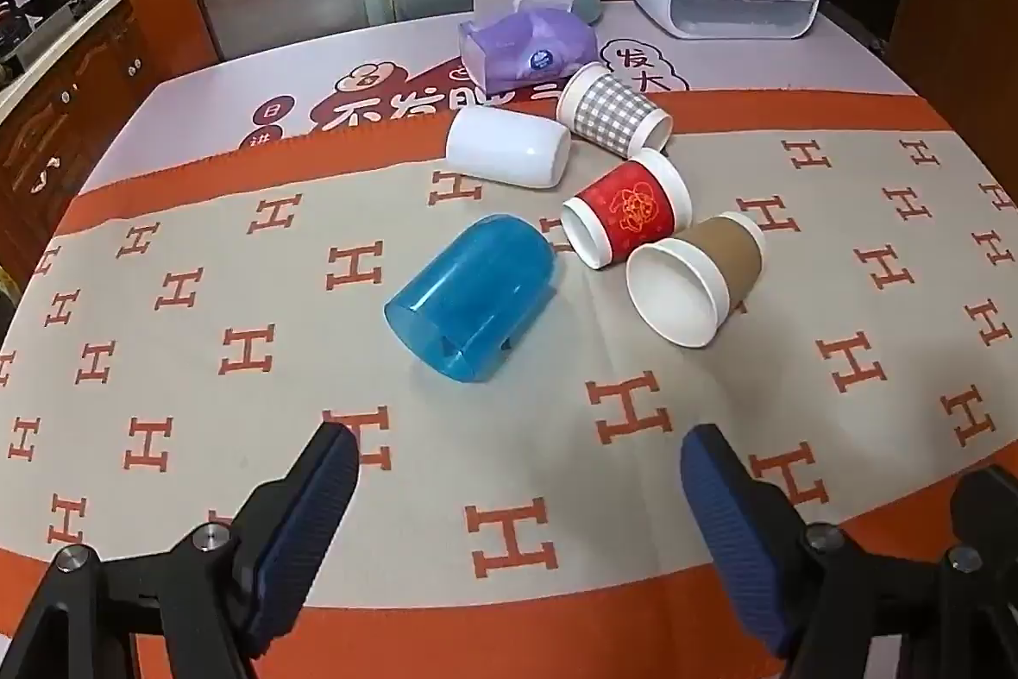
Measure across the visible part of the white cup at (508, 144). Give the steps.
Physical span ≈ 6.4 cm
Edges: (501, 181), (515, 112)
Apparent span = √((515 - 501)² + (181 - 112)²) = 70 px
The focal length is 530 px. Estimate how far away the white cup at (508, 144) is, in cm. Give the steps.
Depth = focal length × physical span / apparent span = 530 × 6.4 / 70 = 48.5 cm
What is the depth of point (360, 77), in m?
0.65
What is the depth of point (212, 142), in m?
0.59
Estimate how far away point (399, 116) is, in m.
0.58
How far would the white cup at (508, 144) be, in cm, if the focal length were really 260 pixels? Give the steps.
Depth = focal length × physical span / apparent span = 260 × 6.4 / 70 = 23.8 cm
